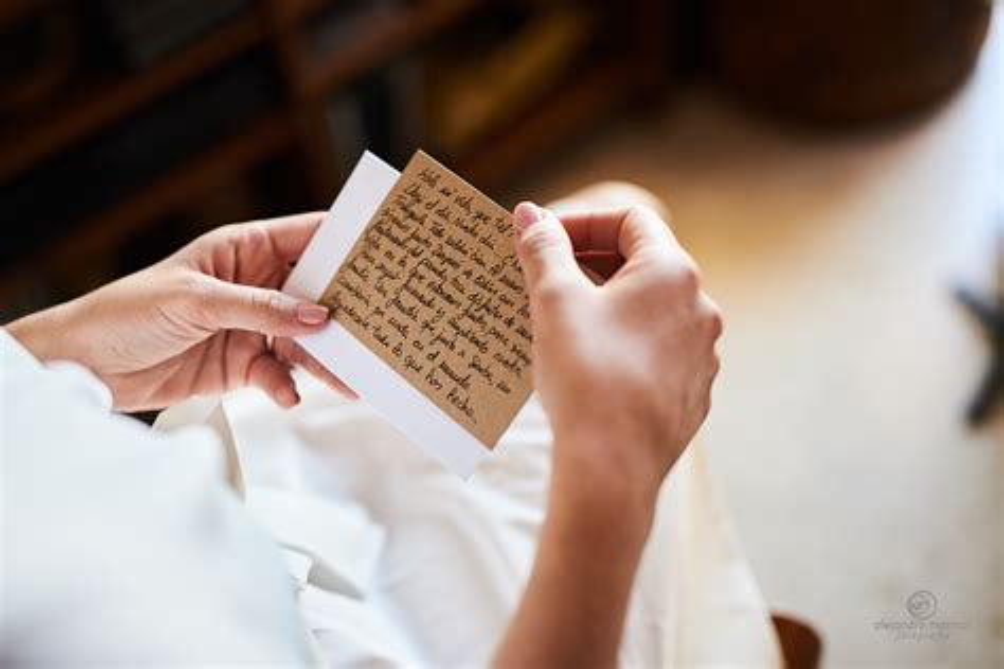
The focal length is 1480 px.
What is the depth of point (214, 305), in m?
0.637
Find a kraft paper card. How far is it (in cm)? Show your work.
Location: (424, 303)
Endpoints: (369, 155), (475, 464)
Size in the image = √((475 - 369)² + (464 - 155)²) = 327 px
Real size ≈ 13.5 cm
Depth = focal length · real size / size in the image = 1480 · 13.5 / 327 = 61.1 cm
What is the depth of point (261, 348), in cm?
69.7
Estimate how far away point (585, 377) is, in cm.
52.0
